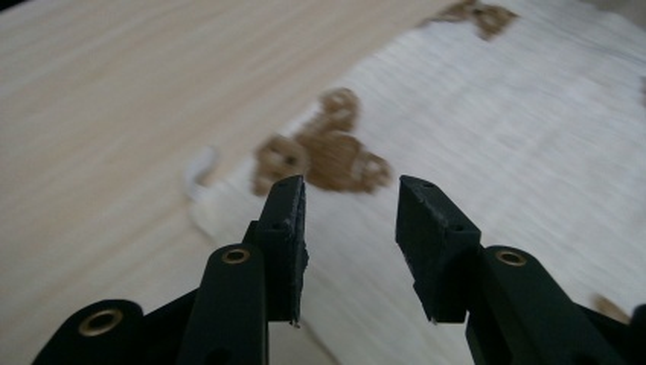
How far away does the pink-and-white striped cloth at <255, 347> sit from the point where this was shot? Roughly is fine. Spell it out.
Not in the image
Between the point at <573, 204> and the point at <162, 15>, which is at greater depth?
The point at <162, 15>
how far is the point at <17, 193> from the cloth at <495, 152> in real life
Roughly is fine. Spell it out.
Two hundred fifty-seven millimetres
